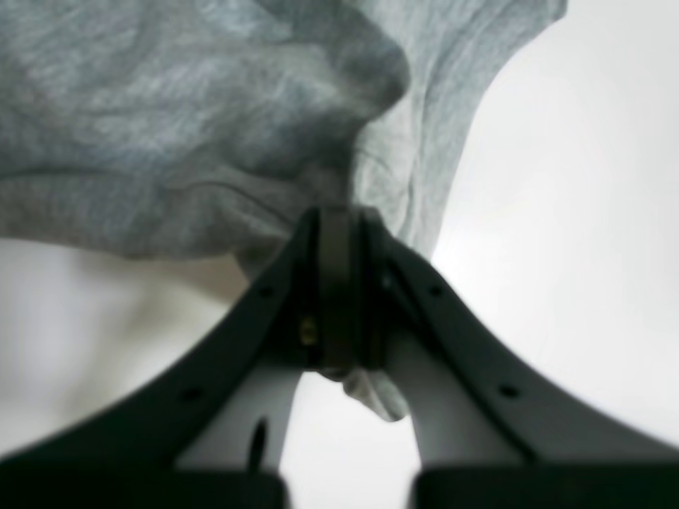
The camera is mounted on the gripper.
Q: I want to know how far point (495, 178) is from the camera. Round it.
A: 21 cm
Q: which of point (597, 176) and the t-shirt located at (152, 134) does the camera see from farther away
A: point (597, 176)
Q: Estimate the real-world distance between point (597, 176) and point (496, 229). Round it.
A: 8 cm
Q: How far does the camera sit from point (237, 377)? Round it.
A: 6 cm
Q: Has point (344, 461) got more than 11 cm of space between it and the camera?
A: yes
